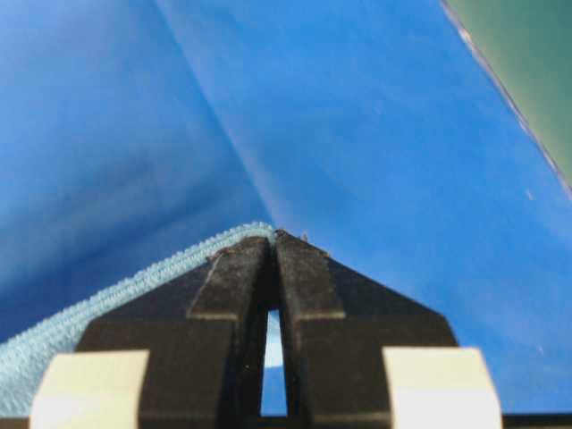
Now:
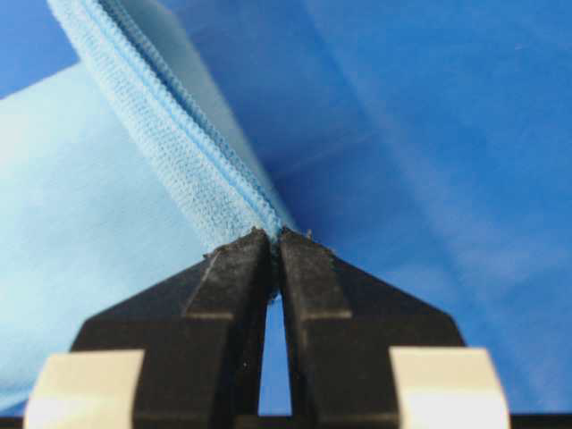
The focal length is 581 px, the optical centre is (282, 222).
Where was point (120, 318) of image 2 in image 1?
on the gripper
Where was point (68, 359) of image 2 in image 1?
on the gripper
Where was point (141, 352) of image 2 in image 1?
on the gripper
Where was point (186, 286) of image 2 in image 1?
on the gripper
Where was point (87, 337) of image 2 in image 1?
on the gripper
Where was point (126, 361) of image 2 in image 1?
on the gripper
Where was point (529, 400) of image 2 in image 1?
out of view
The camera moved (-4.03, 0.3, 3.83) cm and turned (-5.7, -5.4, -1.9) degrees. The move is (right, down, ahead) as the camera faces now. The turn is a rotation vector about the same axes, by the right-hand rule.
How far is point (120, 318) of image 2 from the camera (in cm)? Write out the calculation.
In image 1: it moves with the camera, so can't triangulate
Depth: about 8.2 cm
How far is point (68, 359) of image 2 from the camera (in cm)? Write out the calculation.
In image 1: it moves with the camera, so can't triangulate
Depth: about 7.3 cm
